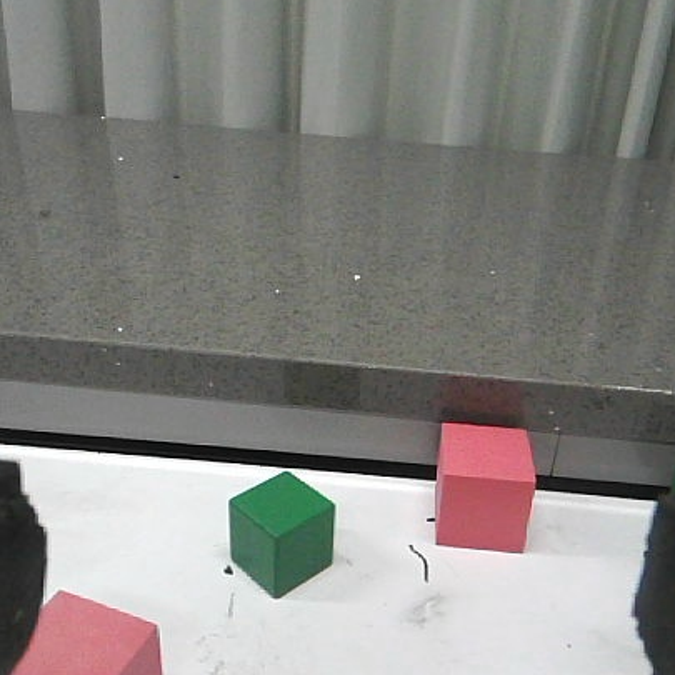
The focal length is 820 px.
Putting the pink cube at pixel [484, 494] into the spot the green cube at pixel [280, 519] currently occupies means moving it which way in the image, left or right? Answer in JSON.

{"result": "left"}

If a pointer landed on the pink cube at pixel [484, 494] when it was meant for the green cube at pixel [280, 519], which direction would correct it, right or left? Answer in JSON.

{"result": "left"}

